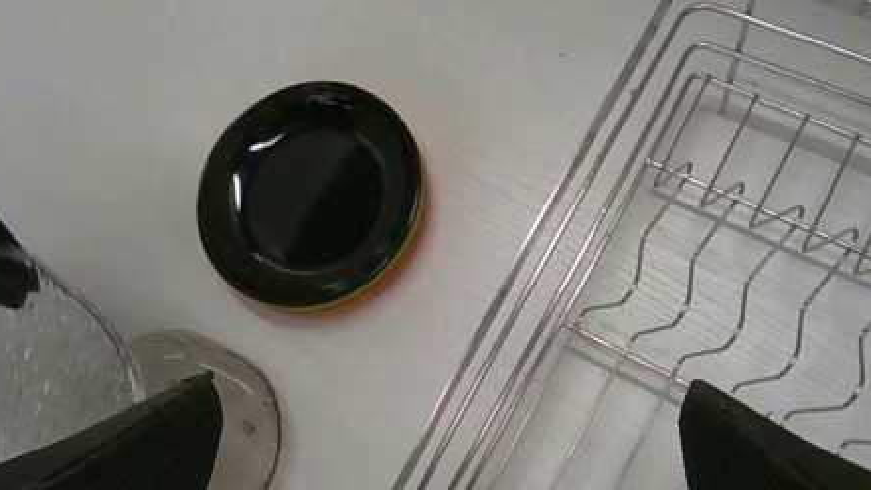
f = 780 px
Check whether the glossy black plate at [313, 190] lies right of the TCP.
no

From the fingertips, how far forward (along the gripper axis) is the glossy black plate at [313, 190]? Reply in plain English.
29.4 cm along the approach axis.

